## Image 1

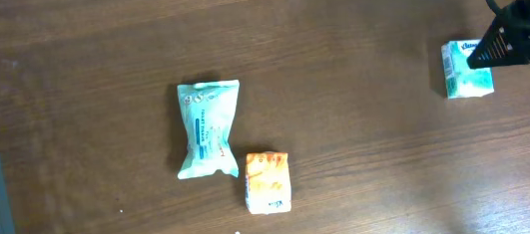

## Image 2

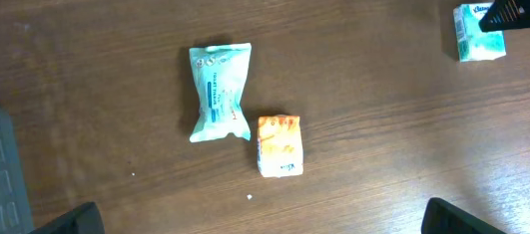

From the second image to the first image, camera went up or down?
up
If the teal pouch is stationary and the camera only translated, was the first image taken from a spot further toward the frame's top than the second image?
yes
